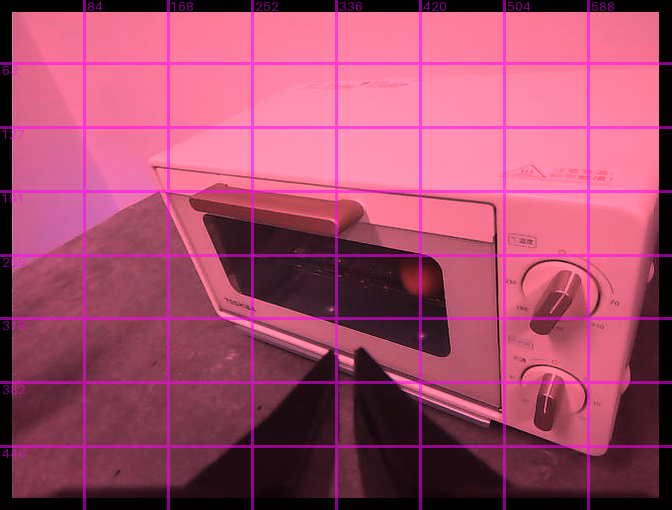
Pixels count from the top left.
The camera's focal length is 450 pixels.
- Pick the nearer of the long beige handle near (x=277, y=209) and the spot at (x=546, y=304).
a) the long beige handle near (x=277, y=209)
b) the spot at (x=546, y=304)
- b)
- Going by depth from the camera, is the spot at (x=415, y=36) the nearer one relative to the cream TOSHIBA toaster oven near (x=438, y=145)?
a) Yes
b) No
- b)
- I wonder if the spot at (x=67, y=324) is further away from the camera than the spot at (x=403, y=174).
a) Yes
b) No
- a)
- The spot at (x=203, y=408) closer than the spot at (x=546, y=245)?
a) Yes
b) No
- b)
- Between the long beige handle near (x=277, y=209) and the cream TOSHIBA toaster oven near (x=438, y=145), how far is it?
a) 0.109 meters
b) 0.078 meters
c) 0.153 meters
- a)
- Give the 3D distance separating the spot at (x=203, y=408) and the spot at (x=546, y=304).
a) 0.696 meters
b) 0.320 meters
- b)
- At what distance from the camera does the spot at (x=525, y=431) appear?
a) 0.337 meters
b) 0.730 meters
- a)
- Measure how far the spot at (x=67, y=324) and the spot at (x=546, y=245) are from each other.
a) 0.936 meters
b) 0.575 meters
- b)
